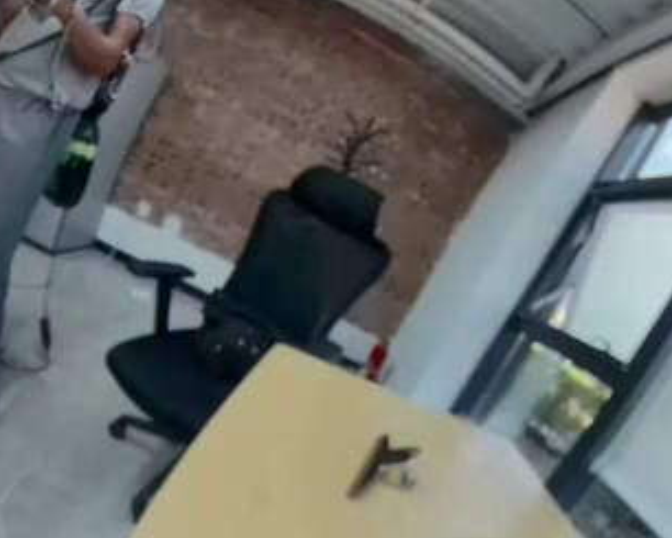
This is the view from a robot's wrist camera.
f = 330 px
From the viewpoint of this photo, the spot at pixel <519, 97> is two hundred twenty-nine centimetres away.
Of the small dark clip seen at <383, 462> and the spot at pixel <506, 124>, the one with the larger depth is the spot at pixel <506, 124>.
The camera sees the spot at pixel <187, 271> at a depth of one hundred sixteen centimetres.
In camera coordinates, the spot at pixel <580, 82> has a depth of one hundred ninety-two centimetres.
